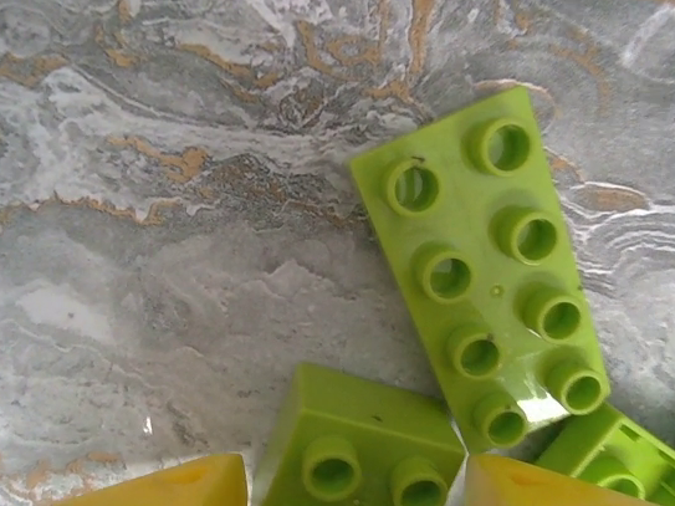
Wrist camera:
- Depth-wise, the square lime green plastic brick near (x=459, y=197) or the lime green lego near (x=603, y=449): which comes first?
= square lime green plastic brick
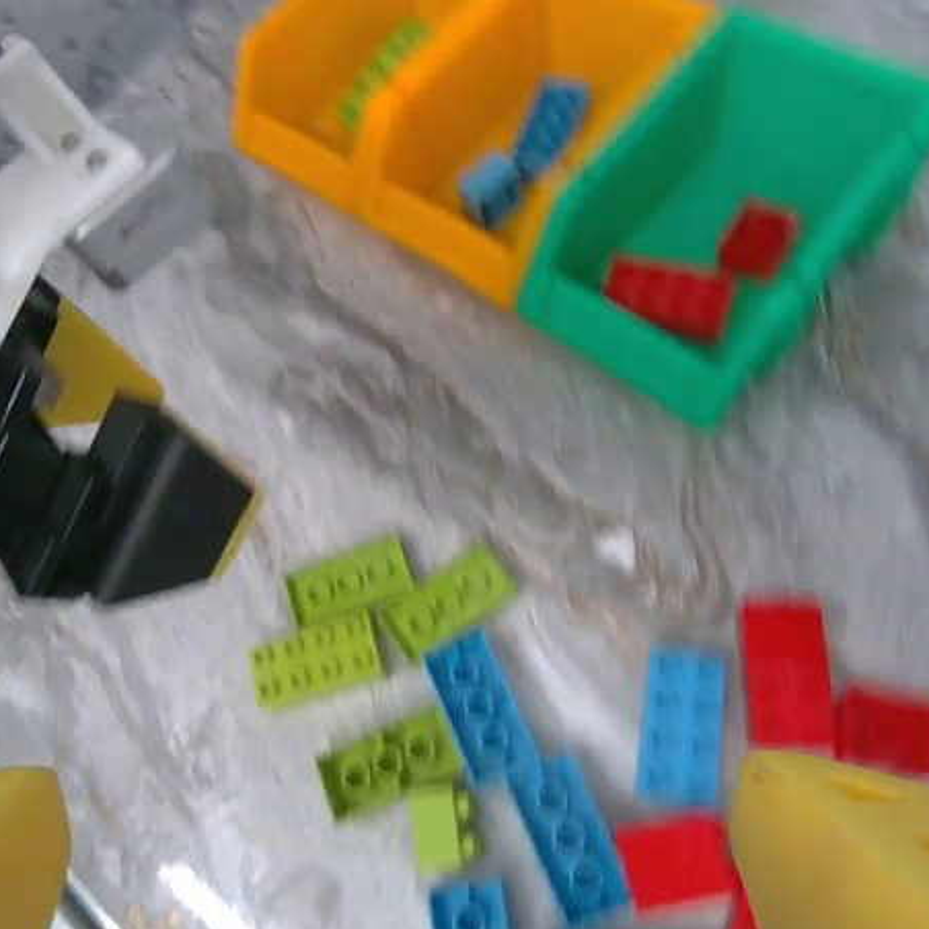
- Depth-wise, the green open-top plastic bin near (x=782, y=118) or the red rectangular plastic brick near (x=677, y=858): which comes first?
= red rectangular plastic brick
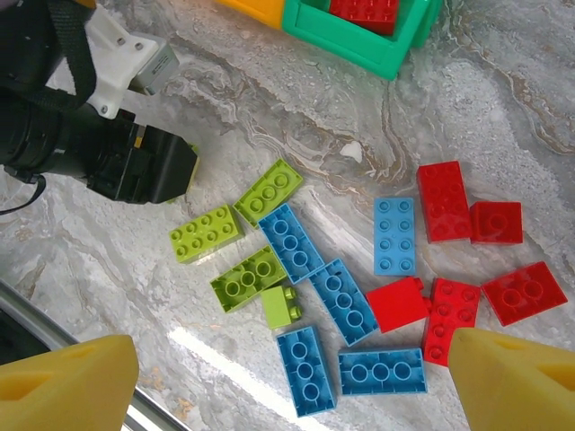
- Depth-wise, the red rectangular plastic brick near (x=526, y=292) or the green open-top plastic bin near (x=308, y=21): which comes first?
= red rectangular plastic brick
